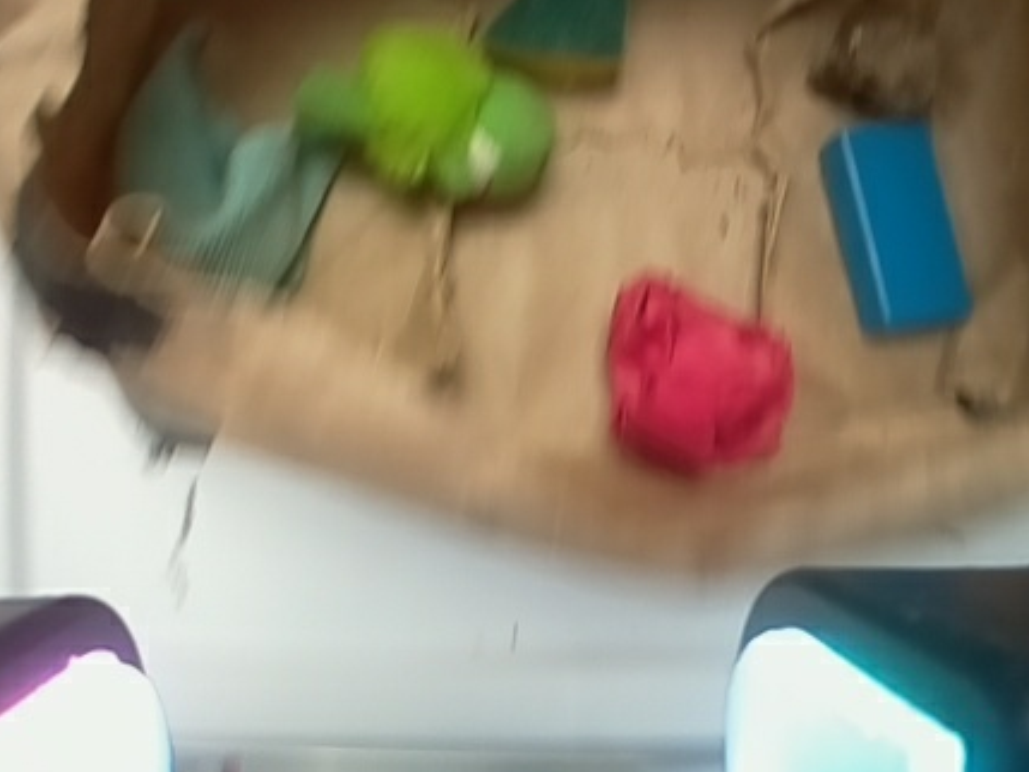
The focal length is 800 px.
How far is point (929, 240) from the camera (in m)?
0.229
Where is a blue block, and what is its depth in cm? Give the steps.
Location: (891, 226)
Edge pixels: (868, 122), (920, 332)
Size in the image = √((920 - 868)² + (332 - 122)²) = 216 px
Real size ≈ 6.4 cm
Depth = focal length × real size / size in the image = 800 × 6.4 / 216 = 23.7 cm
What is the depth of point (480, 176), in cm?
22.1
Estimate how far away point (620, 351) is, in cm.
22.5
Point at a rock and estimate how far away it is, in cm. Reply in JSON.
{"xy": [876, 56], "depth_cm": 21.8}
